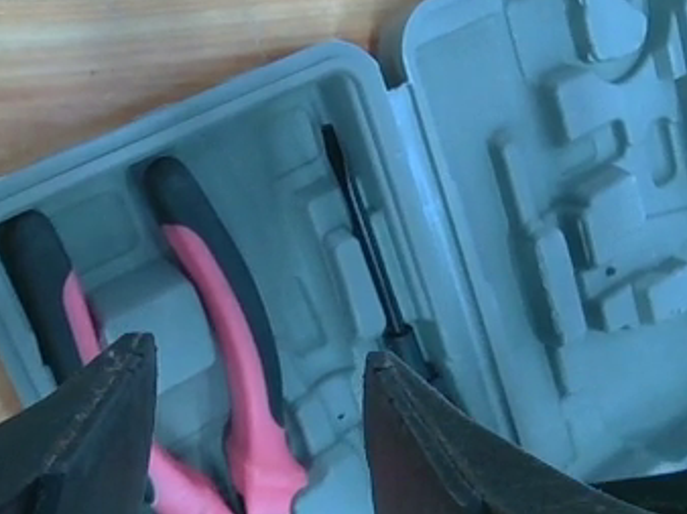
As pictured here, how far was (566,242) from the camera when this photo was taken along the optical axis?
274 mm

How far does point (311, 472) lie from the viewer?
0.778 ft

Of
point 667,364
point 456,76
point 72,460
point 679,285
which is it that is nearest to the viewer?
point 72,460

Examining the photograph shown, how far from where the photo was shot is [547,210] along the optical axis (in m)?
0.280

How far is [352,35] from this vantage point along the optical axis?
0.242 metres

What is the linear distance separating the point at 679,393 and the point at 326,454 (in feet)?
0.545

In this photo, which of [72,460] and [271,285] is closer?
[72,460]

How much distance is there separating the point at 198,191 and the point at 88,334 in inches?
1.80

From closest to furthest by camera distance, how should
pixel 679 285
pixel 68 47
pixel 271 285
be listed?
pixel 68 47, pixel 271 285, pixel 679 285

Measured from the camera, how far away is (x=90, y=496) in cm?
9.1

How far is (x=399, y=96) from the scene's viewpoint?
8.99 inches

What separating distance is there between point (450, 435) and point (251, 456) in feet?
0.414

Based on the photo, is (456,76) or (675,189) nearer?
(456,76)

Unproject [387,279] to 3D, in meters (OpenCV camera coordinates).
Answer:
(0.012, 0.007, 0.237)

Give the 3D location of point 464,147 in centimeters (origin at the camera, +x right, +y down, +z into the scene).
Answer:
(3.8, -3.5, 26.1)

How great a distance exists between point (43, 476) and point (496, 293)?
21.4 cm

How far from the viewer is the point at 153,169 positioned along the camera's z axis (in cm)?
20.0

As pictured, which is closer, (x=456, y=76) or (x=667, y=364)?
(x=456, y=76)

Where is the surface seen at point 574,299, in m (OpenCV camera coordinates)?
(0.078, 0.015, 0.280)

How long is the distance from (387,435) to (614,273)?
0.649 feet

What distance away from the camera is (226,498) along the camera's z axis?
221 mm

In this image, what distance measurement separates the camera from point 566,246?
10.82 inches
